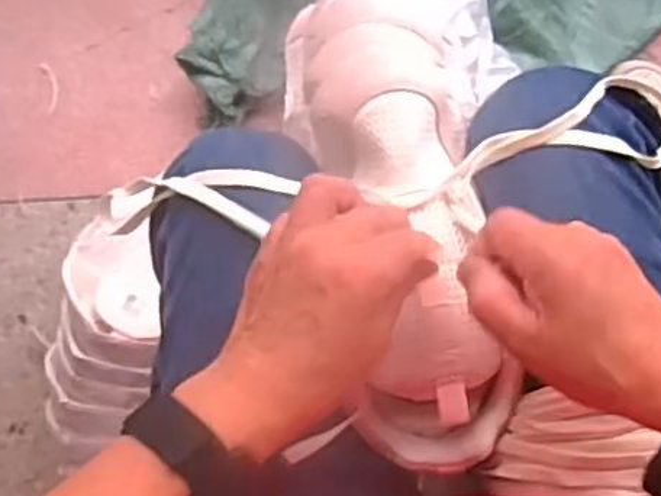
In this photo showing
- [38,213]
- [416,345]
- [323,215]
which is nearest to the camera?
[323,215]

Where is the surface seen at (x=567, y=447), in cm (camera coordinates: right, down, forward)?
(12.4, 10.4, 45.4)

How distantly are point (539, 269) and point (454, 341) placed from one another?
10.9cm

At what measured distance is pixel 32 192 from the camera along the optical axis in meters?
1.003

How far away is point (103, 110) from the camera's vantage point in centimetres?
99.7

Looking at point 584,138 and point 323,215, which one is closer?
point 323,215

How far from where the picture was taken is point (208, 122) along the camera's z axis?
96.3 cm

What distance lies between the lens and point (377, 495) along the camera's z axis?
499 millimetres

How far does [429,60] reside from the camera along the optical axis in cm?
50.7

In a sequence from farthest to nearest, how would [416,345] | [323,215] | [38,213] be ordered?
[38,213]
[416,345]
[323,215]

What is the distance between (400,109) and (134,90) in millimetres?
586

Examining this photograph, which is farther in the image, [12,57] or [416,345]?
[12,57]

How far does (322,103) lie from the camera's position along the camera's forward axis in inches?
19.32

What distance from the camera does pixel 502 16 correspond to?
0.910 metres

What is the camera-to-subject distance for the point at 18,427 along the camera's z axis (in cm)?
97.8

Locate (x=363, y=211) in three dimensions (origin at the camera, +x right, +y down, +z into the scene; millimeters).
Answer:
(16, -18, 425)

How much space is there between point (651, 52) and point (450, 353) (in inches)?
24.17

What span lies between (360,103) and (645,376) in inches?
8.30

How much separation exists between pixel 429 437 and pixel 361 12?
0.834 ft

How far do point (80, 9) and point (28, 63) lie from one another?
0.084m

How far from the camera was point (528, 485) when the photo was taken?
0.473 metres

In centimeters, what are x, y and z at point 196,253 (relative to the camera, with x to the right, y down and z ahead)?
(-7.2, 0.3, 48.7)
